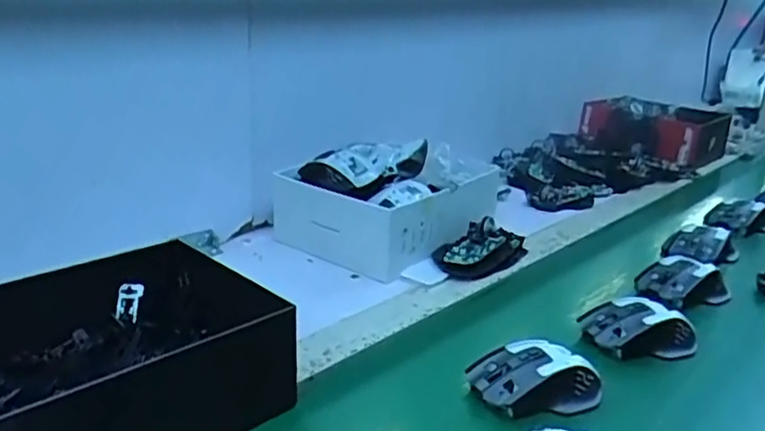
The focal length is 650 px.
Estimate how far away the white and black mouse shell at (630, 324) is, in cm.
62.0
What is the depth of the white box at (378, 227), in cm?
82.9
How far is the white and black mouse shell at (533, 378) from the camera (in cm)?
53.7
